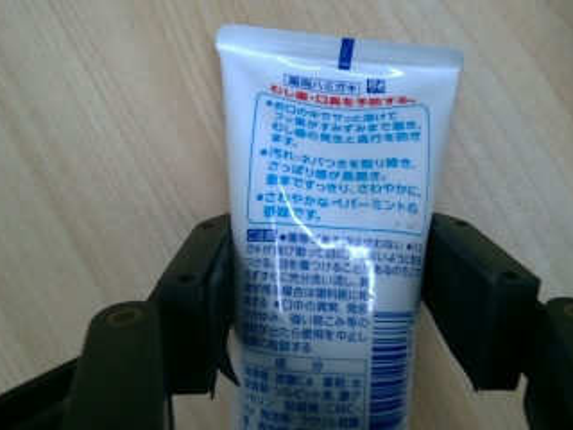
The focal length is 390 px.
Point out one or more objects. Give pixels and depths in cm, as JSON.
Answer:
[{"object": "white toothpaste tube", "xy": [335, 162], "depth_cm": 7.8}]

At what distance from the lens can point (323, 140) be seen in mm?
79

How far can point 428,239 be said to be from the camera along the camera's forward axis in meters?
0.084

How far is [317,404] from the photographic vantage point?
0.076 m

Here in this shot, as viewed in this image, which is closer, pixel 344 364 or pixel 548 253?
pixel 344 364

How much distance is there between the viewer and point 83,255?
110 mm

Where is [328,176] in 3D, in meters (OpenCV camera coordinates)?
(0.008, -0.008, 0.078)

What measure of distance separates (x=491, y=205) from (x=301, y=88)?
2.54 inches

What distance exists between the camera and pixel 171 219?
10.9 cm

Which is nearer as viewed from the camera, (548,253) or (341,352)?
(341,352)

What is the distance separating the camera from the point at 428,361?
0.357 ft

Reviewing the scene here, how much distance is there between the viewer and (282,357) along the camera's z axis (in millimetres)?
76

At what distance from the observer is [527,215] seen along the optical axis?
0.106m

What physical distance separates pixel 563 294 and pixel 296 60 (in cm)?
9.8

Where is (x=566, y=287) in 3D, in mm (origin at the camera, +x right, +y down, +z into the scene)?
(79, 21, 107)

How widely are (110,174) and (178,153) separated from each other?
20 millimetres
